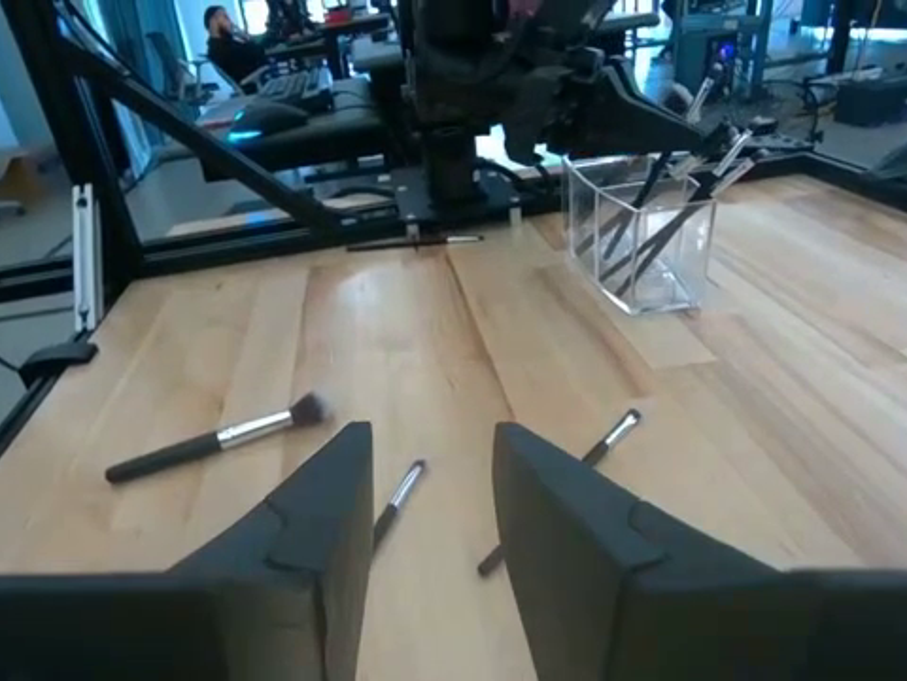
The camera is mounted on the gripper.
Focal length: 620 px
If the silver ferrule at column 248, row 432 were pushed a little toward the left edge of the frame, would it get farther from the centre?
yes

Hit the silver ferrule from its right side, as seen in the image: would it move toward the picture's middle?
no

